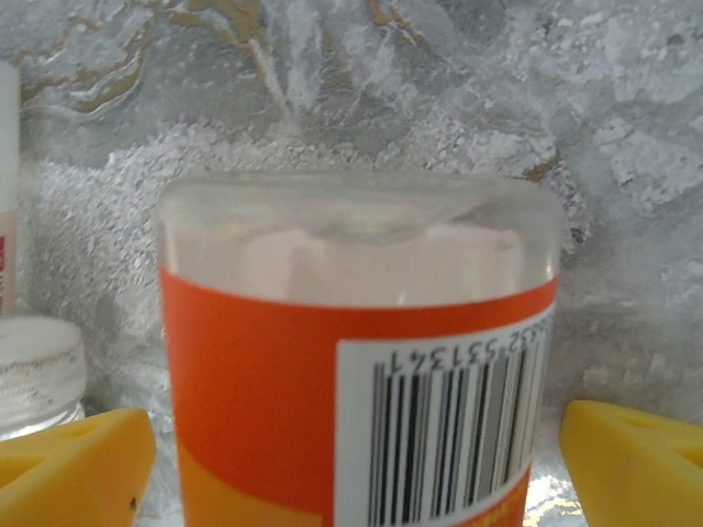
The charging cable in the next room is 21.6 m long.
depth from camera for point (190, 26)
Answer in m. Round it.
0.11 meters.
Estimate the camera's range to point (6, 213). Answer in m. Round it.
0.13 meters.
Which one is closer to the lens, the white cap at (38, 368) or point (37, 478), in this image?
Point (37, 478).
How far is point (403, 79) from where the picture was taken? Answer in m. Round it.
0.10 meters.
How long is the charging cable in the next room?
The charging cable in the next room is 21.6 m long.
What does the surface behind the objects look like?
It is a mottled grey, marble-like surface with some brownish streaks.
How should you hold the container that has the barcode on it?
Gently, by its sides, without squeezing hard.
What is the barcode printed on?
The barcode is on a white patch of the container's orange label.
